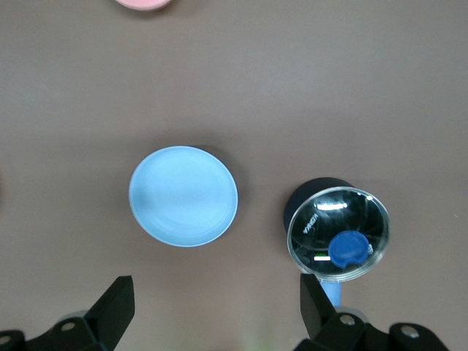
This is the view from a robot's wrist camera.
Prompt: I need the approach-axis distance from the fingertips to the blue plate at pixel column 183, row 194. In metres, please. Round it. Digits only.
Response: 0.38

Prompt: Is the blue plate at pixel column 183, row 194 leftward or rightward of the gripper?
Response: left

